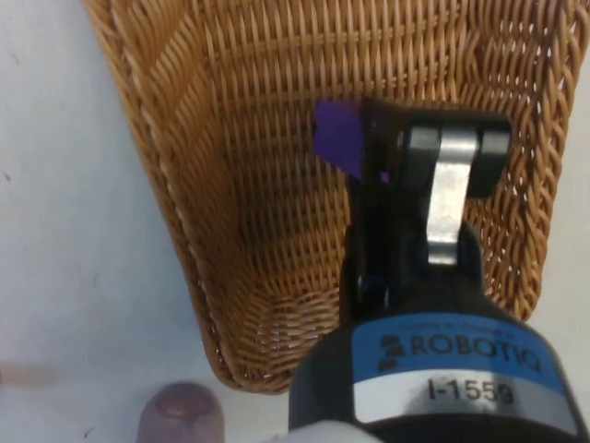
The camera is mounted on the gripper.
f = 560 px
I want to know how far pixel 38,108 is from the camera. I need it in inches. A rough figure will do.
Around 11 inches
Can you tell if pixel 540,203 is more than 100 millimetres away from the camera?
Yep
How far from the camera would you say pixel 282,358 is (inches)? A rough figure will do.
Around 14 inches
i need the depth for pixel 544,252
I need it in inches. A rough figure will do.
Around 12 inches
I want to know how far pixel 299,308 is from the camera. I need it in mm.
Around 362 millimetres
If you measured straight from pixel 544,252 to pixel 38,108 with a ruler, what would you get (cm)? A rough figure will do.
Around 28 centimetres
